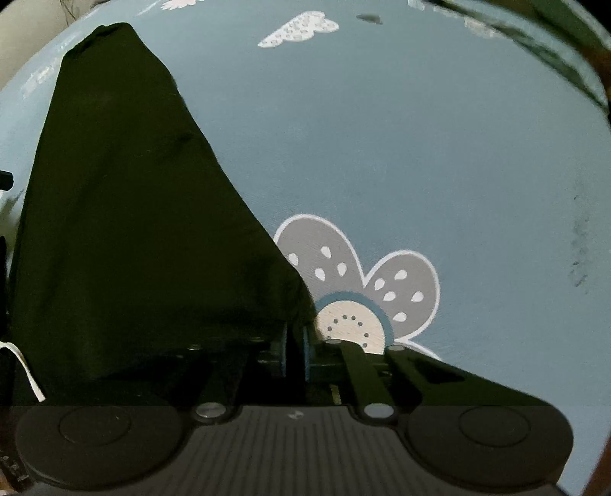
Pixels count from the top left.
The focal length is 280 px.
Q: Can you tell how far the spot at (222, 270) is from the camera in centimetres? Round it. Format: JSON
A: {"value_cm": 15}
Q: Guess how far the spot at (64, 237) is from the lens. Measure in centimetres. Round it. Format: JSON
A: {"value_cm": 16}
Q: Find the difference in distance from the camera, the spot at (92, 270) versus the spot at (514, 382). Measure in centimetres. Round it. Format: JSON
A: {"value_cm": 2}
Q: Under 47 cm from the camera, the spot at (416, 62)? Format: JSON
A: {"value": true}
Q: What is the depth value of the spot at (116, 308) in centimetres? Round it. Format: JSON
A: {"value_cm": 15}
Q: What depth would a depth sensor at the camera report for the spot at (463, 116) in centimetres? Round it. Format: JSON
A: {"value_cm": 20}
